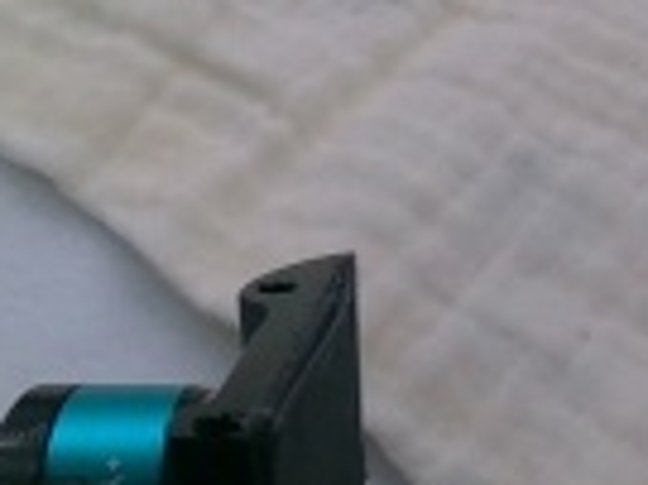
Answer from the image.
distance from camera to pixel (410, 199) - 5.8 inches.
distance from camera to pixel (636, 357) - 5.2 inches.
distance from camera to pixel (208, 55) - 6.4 inches.
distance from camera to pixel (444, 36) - 6.5 inches.
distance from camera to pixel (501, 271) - 5.5 inches.
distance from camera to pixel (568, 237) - 5.6 inches.
